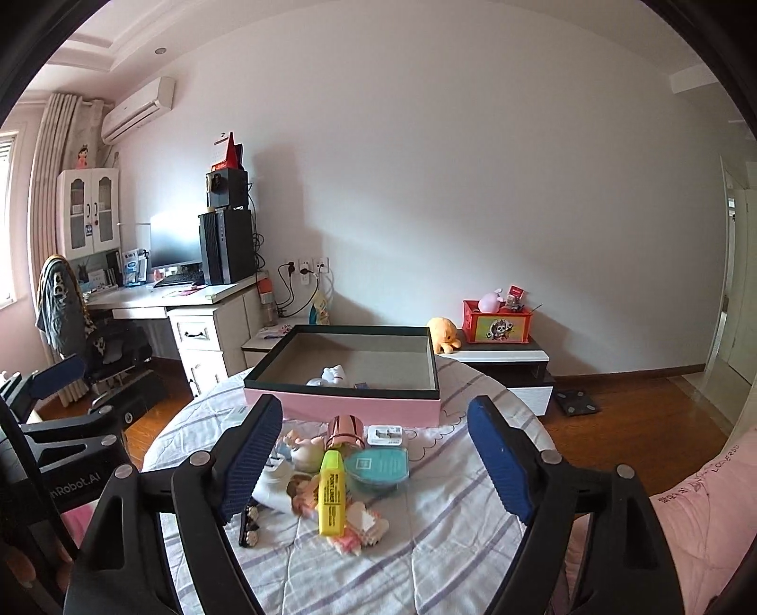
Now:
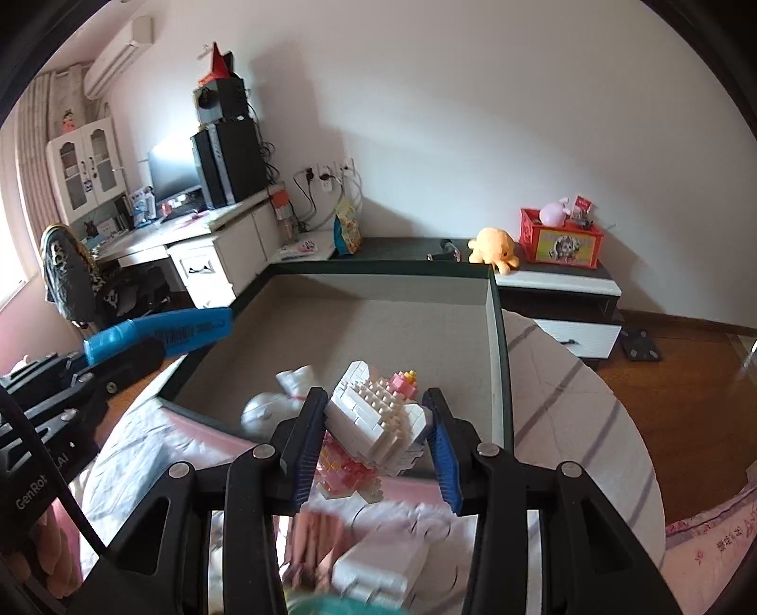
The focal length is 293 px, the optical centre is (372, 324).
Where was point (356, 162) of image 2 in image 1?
[331, 261]
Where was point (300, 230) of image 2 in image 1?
[278, 315]
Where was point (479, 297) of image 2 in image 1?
[422, 348]
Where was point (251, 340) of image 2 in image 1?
[287, 367]
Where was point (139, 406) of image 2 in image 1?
[203, 400]
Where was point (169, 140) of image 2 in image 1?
[170, 212]
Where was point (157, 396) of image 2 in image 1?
[244, 380]
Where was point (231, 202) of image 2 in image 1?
[227, 282]
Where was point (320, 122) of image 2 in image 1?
[305, 223]
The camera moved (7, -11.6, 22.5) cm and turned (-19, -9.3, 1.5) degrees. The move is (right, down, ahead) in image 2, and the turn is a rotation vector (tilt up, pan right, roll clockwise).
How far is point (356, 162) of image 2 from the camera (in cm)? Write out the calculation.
In image 1: (331, 261)
Lens distortion: too large to triangulate
Depth ≈ 113.6 cm
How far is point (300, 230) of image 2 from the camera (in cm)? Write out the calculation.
In image 1: (278, 315)
Lens distortion: small
Corrected for the turn = (278, 315) rotated by (19, 9.3, -1.5) degrees = (323, 217)
Shift in x = 323 − 300 = 23 px
Pixels from centre = 323 − 372 = -49 px
Depth = (focal length × move right − pixels from centre × move ahead) / shift = (293 × 7 − (-49) × 22.5) / 23 = (2051 − (-1102.5)) / 23 = 3153.5 / 23 = 137.1 cm
